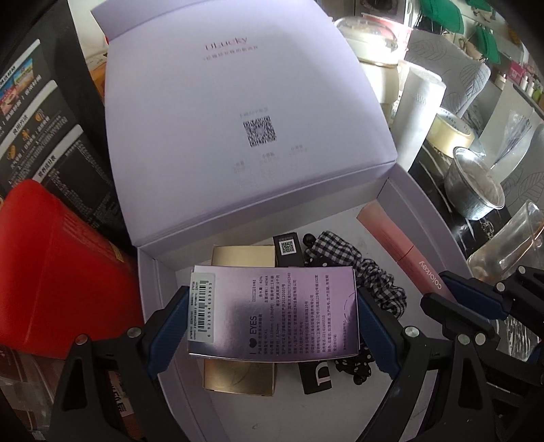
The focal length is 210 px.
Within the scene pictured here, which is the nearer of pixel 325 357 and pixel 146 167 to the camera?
pixel 325 357

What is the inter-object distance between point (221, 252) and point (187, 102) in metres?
0.11

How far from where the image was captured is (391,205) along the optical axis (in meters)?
0.18

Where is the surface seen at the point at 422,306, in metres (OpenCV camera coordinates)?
(0.094, 0.047, 0.098)

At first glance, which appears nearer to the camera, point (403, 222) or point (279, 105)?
point (279, 105)

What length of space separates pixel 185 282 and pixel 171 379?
0.293 ft

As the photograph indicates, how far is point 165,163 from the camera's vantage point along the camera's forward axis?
12.2 centimetres

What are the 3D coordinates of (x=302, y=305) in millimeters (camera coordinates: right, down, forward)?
(16, 38, 99)

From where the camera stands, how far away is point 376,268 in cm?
13.6

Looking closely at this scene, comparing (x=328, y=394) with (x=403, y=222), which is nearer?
(x=328, y=394)

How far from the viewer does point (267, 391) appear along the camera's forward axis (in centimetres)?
9.5

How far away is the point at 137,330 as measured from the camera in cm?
6.8

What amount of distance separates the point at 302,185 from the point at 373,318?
0.314 ft

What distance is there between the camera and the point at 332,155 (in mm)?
139

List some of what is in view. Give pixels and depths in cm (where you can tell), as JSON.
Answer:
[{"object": "black carton", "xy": [289, 250], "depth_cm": 15.0}, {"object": "red box", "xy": [58, 272]}, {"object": "gold carton", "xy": [240, 376], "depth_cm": 10.1}, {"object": "box lid", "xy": [238, 112], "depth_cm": 12.5}, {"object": "black pouch", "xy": [41, 112]}, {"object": "open lilac gift box", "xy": [418, 207], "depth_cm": 14.2}]

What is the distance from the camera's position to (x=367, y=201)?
19.1 cm

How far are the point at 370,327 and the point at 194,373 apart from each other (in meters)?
0.13

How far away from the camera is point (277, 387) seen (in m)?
0.12
